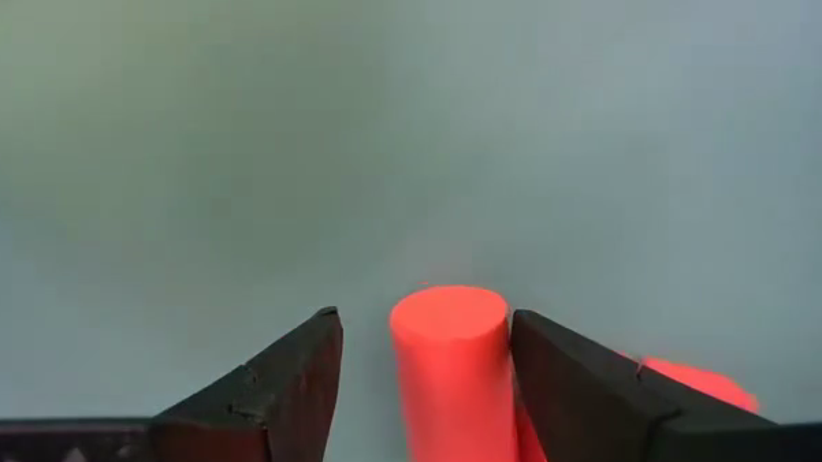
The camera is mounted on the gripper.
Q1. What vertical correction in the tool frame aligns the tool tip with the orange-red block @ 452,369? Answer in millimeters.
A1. Down by 3 millimeters

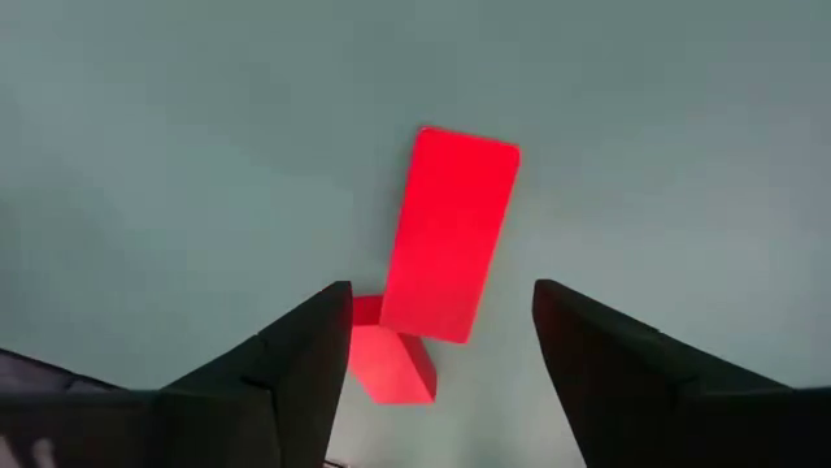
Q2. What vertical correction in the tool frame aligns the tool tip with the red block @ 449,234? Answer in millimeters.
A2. Up by 13 millimeters

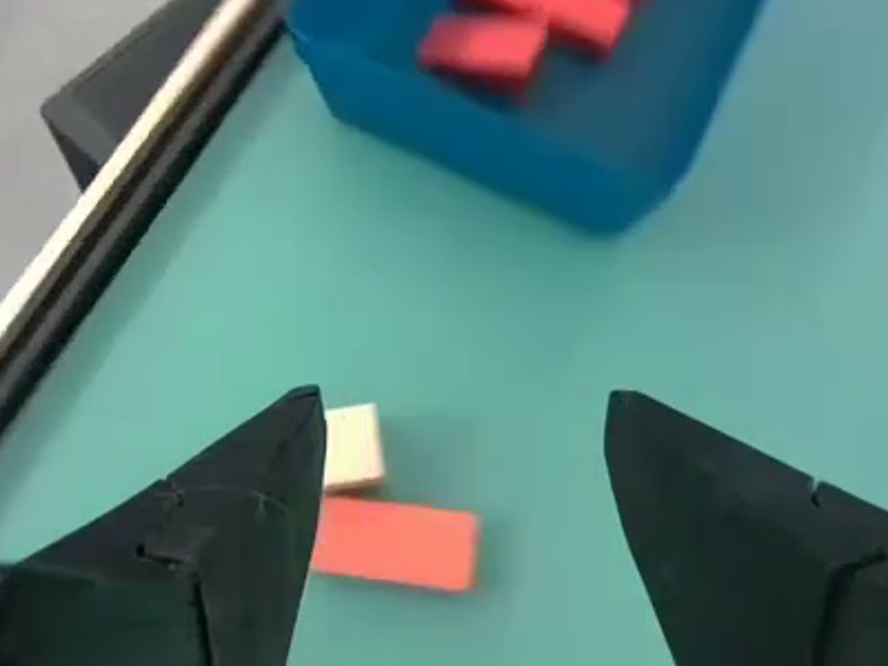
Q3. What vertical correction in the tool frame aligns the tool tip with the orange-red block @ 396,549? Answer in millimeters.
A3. Down by 136 millimeters

